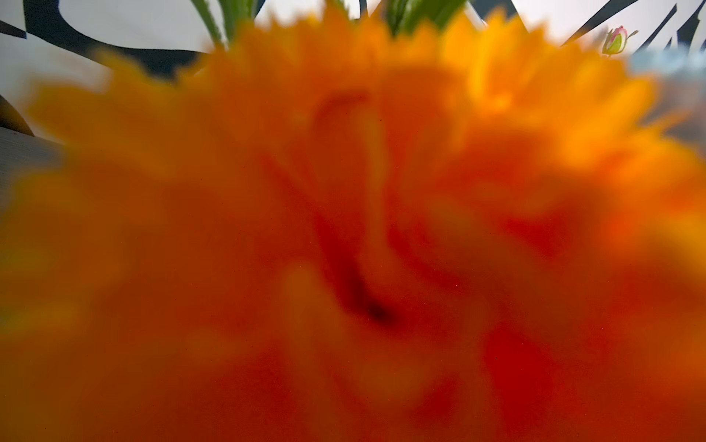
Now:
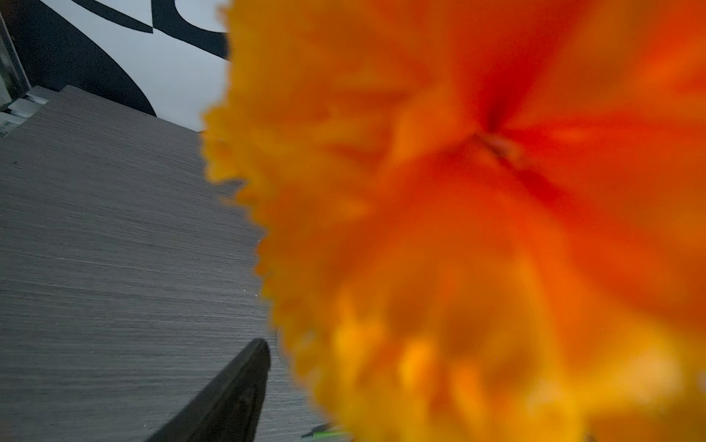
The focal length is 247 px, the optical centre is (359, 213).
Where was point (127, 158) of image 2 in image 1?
out of view
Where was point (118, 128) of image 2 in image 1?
out of view
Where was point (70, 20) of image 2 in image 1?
out of view
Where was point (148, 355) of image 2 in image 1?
out of view
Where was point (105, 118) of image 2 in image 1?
out of view
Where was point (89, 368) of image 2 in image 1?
out of view
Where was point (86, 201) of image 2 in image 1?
out of view
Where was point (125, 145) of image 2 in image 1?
out of view
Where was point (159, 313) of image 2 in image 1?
out of view
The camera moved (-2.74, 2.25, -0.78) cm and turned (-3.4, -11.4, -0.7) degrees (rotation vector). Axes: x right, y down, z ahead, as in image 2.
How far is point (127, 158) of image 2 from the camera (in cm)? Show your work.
Match in image 1: out of view, so can't triangulate
Estimated depth ≈ 32.0 cm
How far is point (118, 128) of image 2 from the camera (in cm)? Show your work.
Match in image 1: out of view, so can't triangulate
Estimated depth ≈ 33.4 cm
